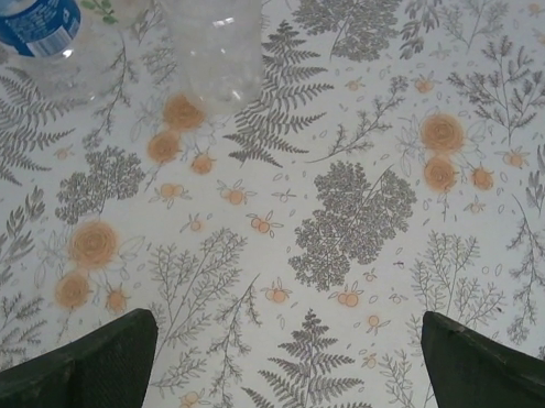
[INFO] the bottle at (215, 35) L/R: left
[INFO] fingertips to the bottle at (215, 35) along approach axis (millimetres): 282
